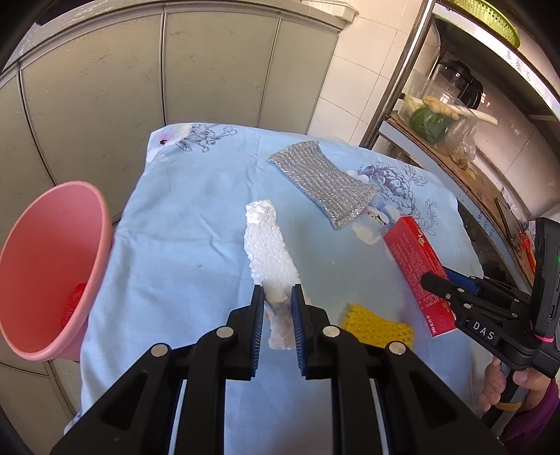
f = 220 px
The blue floral cloth near 182,223 or the white foam strip near 269,241, farther from camera?
Answer: the blue floral cloth
Please tell me the depth of point 423,382 as seen from the camera. In centimeters, please.
Answer: 4.7 centimetres
At what distance from the camera does point 306,97 appear? In centimeters, please.
Answer: 87.8 centimetres
So which is further, point 189,323 or point 317,216?
Answer: point 317,216
How far is point 429,299 from me, looking through this camera? In centimeters, please.
Answer: 18.2 centimetres
Give an estimate of the distance between the blue floral cloth near 182,223 and the white foam strip near 269,241. In centimeters, please.
Answer: 10.5 centimetres
need distance point 306,97 to point 429,299
In centimeters, please.
Answer: 101.5 centimetres
If I'm looking through this camera, how far away is point 148,211? In centimeters, please.
Answer: 18.8 centimetres
